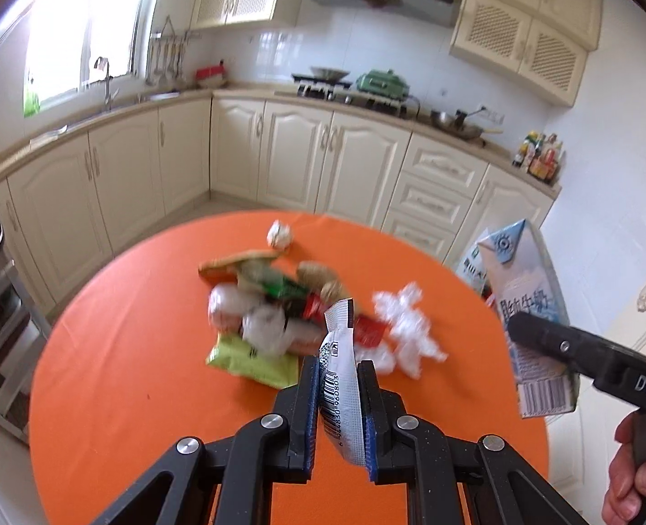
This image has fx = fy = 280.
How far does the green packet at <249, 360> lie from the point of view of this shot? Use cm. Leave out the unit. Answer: 23.9
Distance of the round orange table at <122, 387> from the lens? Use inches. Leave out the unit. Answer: 7.6
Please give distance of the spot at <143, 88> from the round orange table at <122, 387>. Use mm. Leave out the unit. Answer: 2028
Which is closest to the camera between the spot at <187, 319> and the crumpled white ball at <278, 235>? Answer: spot at <187, 319>
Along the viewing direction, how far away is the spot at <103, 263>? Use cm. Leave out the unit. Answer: 112.4
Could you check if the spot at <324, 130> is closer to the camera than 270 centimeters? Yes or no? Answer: yes
